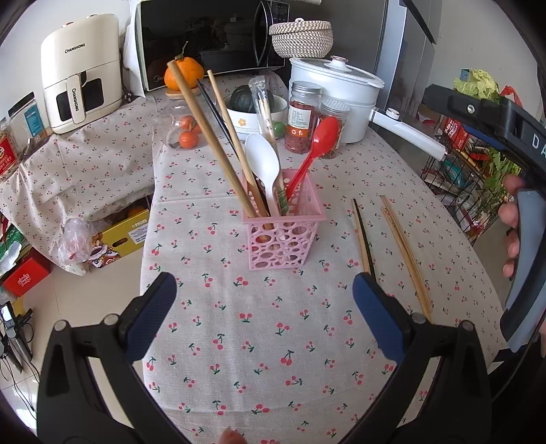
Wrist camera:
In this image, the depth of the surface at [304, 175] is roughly 22.6 cm.
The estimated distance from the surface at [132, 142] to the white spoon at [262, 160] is 44.5 cm.
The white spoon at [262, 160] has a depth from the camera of 21.1 cm.
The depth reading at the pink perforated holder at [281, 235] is 20.3 cm.
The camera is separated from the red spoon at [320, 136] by 20.1 cm.
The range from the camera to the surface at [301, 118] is 36.3 cm.
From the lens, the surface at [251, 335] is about 19.8 cm away.
